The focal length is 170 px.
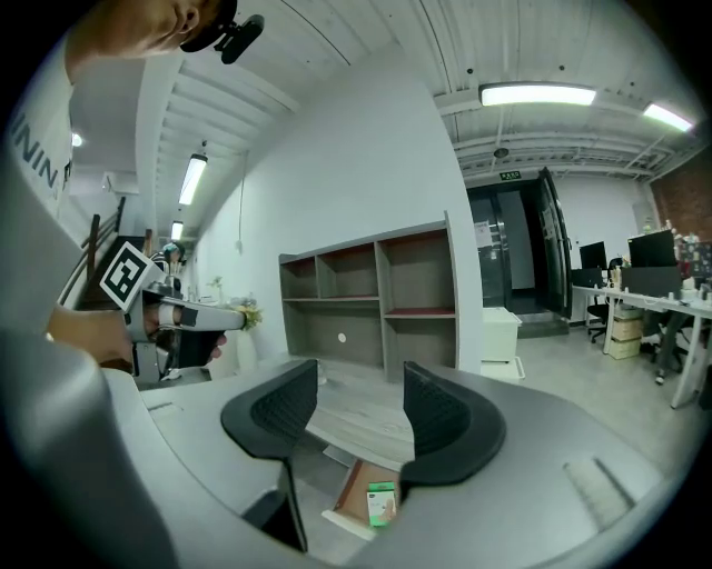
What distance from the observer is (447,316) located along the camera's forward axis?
18.51 inches

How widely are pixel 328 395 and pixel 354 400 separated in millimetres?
99

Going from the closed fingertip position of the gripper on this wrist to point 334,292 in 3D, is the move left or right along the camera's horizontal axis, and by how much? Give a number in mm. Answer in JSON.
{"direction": "left", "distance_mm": 111}

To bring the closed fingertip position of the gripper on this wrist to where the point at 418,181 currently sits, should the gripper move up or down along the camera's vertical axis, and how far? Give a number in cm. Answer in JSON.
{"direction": "up", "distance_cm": 46.2}

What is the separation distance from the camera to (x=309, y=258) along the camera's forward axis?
81.0 centimetres

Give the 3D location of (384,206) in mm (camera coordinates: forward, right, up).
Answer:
(703, 116, 329)

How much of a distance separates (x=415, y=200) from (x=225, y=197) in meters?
2.619

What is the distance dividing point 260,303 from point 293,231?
710 millimetres

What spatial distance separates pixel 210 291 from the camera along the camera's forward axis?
5.209ft

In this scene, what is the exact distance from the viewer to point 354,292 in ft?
2.600

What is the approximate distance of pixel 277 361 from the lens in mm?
801

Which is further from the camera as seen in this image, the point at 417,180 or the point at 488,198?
the point at 488,198

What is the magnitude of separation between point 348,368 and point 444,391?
2.506ft

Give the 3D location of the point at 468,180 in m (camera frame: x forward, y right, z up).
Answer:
(2.299, 1.883, 1.699)

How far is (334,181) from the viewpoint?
2.770 ft

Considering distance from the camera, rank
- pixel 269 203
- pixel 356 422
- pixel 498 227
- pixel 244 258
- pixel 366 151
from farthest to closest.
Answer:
pixel 498 227 > pixel 244 258 > pixel 269 203 > pixel 366 151 > pixel 356 422

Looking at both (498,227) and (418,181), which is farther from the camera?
(498,227)

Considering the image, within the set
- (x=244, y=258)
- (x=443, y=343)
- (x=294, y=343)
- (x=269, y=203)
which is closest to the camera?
(x=443, y=343)

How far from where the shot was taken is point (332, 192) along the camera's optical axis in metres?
0.855

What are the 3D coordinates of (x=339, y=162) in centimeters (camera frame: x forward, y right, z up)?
(81.9, -10.1, 65.5)

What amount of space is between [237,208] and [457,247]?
7.038 feet

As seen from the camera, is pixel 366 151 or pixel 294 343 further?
pixel 294 343

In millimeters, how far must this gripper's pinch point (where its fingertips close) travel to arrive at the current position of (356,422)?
441

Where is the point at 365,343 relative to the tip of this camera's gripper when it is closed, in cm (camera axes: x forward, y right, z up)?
(66.4, 4.2, -25.1)

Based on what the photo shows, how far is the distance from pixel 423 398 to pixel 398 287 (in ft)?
2.025

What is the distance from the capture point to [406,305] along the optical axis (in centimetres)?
66.5

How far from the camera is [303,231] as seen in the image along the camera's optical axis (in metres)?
0.984
